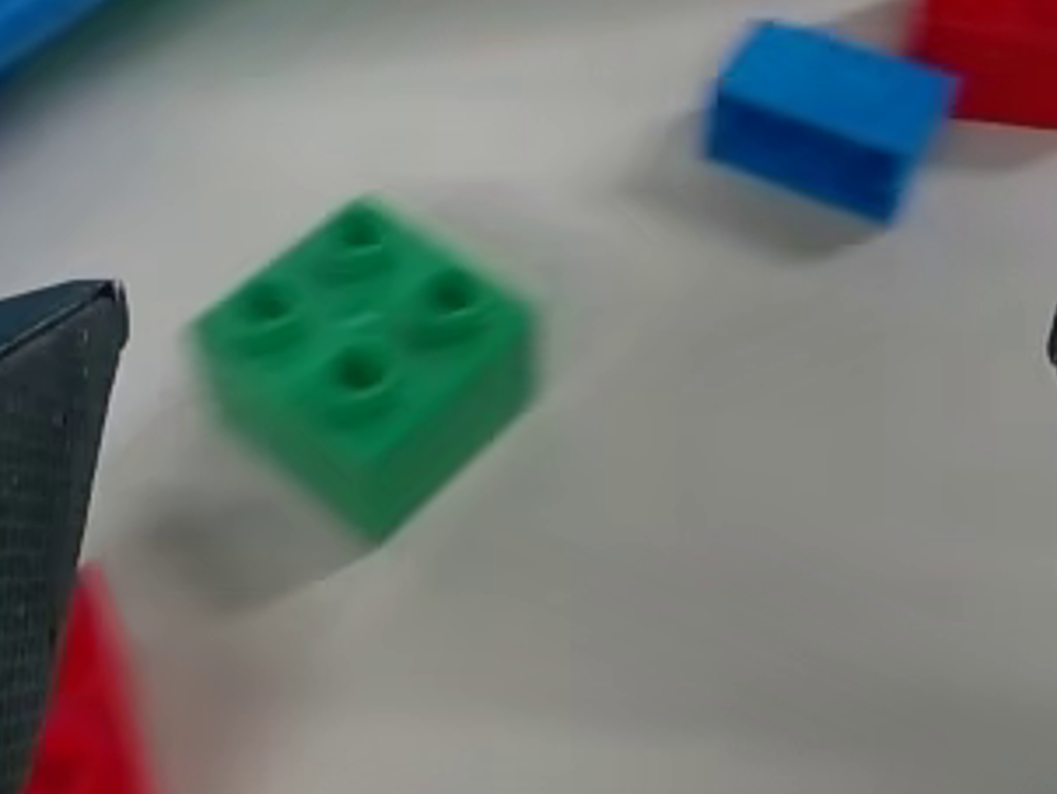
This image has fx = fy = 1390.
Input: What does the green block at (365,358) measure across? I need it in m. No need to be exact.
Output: 0.03 meters
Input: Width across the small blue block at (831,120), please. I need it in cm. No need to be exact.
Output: 3 centimeters
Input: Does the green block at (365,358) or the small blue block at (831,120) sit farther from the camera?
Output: the small blue block
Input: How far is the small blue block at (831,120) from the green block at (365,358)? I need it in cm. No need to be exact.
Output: 8 centimeters
